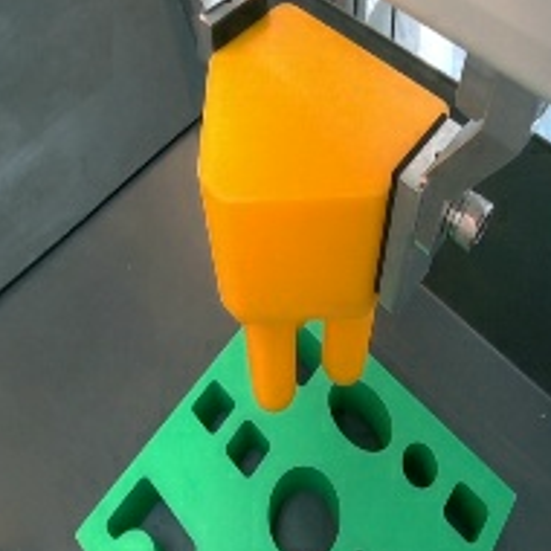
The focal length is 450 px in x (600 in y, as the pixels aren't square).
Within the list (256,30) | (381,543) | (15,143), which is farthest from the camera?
(15,143)

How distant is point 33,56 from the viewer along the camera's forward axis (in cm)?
47.9

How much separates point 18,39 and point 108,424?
30.7 cm

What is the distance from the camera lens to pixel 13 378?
0.441m

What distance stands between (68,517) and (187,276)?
200mm

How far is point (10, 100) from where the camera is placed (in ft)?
1.556

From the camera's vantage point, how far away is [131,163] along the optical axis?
1.795 feet

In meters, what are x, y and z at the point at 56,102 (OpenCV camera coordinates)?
(-0.237, -0.140, 0.499)

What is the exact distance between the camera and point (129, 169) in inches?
21.50

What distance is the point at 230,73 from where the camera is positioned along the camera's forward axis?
135mm

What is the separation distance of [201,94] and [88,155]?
154mm

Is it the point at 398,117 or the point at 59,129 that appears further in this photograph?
the point at 59,129

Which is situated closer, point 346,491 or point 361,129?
point 361,129

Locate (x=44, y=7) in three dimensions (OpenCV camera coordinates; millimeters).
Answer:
(-238, -208, 478)

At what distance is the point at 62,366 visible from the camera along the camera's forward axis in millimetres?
443

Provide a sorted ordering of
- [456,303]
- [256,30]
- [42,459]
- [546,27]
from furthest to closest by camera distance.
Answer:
1. [456,303]
2. [42,459]
3. [256,30]
4. [546,27]

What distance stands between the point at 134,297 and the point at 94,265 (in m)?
0.060

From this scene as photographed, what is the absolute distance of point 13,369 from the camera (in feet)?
1.460

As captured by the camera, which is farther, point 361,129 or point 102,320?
point 102,320

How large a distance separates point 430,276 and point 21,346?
0.413 meters

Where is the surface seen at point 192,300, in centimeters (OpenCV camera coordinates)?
(-8.5, 1.9, 46.9)

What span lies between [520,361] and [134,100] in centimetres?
46.9

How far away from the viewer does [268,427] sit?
13.90 inches
